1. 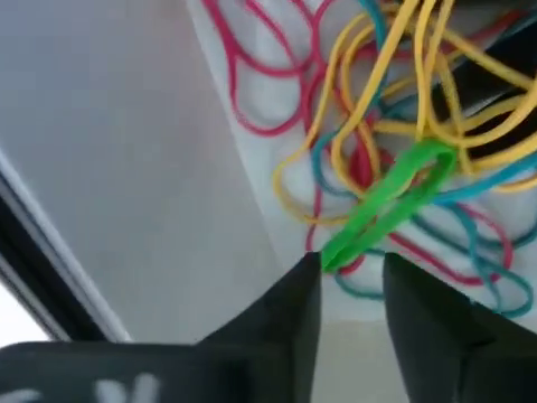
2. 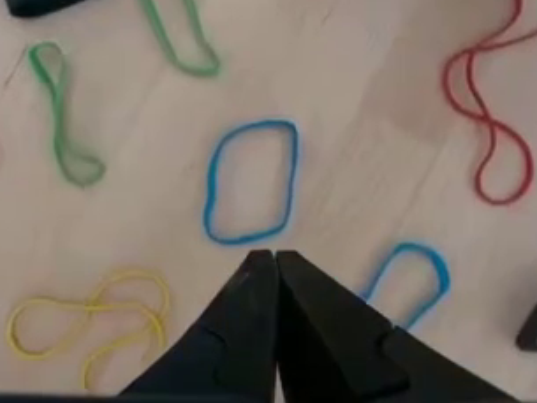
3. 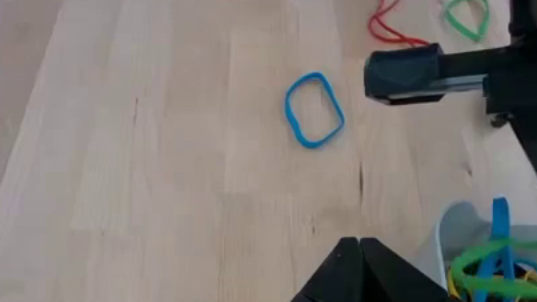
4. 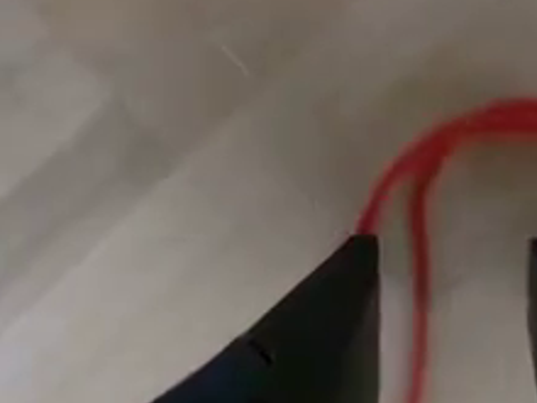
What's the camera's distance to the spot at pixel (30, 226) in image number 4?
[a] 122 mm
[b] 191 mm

a

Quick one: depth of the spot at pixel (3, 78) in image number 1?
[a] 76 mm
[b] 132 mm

a

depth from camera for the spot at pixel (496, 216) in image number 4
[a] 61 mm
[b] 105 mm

b

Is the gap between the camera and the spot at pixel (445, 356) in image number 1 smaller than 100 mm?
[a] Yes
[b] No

a

